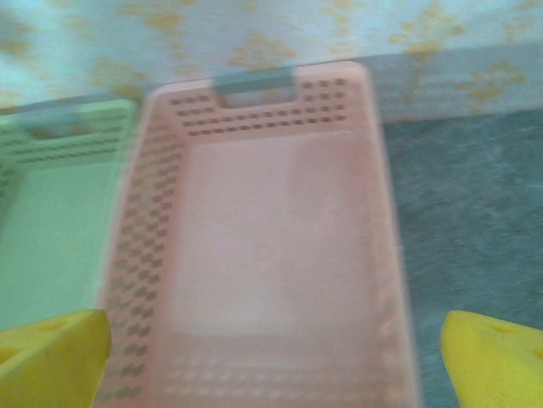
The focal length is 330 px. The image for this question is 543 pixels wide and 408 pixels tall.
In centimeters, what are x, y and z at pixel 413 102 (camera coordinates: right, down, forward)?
(14.5, -10.3, 34.4)

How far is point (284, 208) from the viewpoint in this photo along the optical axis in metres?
0.331

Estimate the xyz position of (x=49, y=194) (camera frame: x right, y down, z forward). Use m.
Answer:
(-0.268, -0.008, 0.392)

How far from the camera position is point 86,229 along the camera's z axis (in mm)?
360

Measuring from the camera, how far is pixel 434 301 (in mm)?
273

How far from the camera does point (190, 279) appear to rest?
1.033 feet

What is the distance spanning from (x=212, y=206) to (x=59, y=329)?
0.271 m

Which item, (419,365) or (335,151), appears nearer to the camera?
(419,365)

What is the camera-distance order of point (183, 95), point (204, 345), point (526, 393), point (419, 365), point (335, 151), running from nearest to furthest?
point (526, 393), point (419, 365), point (204, 345), point (183, 95), point (335, 151)

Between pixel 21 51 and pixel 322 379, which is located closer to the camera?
pixel 322 379

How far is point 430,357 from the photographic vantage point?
10.06 inches

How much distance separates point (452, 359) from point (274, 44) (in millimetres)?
272

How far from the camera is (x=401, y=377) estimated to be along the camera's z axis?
0.189 meters

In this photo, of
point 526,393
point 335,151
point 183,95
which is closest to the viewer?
point 526,393

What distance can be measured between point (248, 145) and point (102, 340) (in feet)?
0.984

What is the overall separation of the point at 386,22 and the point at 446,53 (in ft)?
0.224

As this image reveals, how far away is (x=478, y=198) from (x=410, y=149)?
0.079 m

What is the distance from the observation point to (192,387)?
27.5 centimetres

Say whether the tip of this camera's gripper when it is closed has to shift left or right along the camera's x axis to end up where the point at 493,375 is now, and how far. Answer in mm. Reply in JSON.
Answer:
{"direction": "right", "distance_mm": 48}

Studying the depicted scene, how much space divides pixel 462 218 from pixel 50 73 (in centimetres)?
41.0

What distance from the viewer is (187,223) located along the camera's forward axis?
0.342 meters

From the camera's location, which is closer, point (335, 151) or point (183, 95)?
point (183, 95)

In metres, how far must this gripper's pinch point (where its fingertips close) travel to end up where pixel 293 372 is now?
0.202

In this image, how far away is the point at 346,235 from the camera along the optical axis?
0.307m

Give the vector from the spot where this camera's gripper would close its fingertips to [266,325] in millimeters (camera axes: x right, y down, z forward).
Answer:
(-7, 72, 192)

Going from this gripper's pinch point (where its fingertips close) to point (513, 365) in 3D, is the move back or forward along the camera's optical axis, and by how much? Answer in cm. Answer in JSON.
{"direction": "back", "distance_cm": 2.6}

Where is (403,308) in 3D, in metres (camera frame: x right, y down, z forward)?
(0.077, 0.064, 0.198)
